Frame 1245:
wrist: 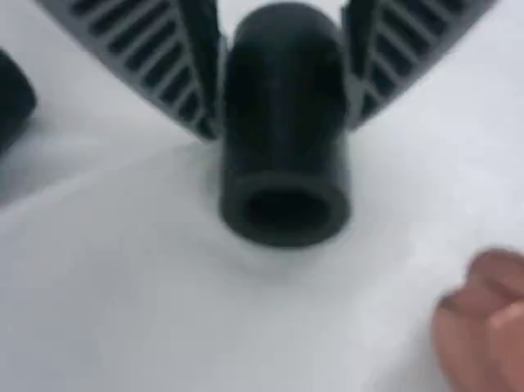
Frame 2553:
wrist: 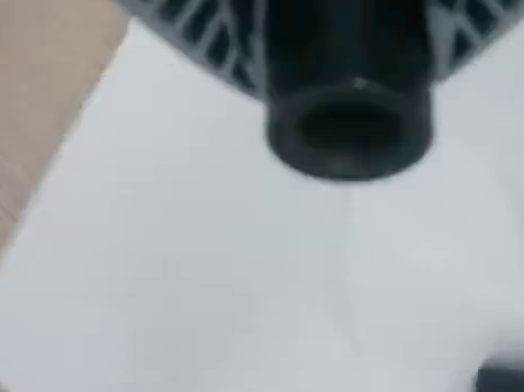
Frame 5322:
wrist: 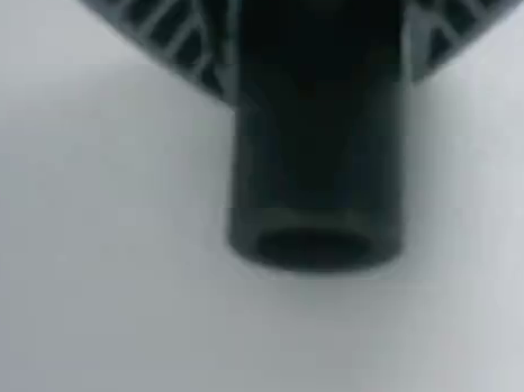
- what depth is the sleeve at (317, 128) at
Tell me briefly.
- Somewhere near 81 mm.
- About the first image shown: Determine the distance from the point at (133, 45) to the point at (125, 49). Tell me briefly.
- approx 2 mm
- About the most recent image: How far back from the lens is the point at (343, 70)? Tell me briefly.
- 81 mm, roughly.
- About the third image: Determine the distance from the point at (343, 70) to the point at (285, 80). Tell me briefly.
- Best guess: 10 mm.
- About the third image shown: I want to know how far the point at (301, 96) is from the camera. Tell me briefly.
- Maybe 82 mm.
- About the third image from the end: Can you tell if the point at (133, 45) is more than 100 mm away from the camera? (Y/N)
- N
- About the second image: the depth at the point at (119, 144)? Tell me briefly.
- Around 253 mm.
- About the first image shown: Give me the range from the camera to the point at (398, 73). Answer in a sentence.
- The camera is 88 mm from the point at (398, 73).
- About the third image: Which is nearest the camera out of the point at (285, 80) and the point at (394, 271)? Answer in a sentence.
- The closer one is the point at (285, 80).
